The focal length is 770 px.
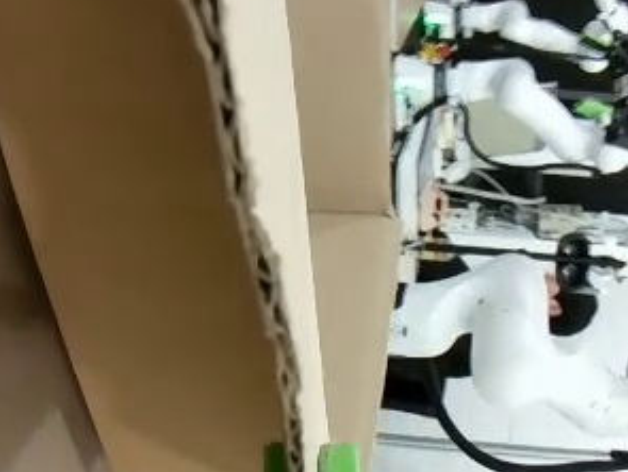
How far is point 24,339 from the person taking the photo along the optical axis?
0.856 feet

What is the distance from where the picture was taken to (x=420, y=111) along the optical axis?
219.9 centimetres

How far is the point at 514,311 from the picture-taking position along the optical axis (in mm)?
1073

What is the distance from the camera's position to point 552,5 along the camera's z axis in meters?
4.637

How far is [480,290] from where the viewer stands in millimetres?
1114

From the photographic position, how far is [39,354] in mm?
273

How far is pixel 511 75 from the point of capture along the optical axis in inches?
84.61
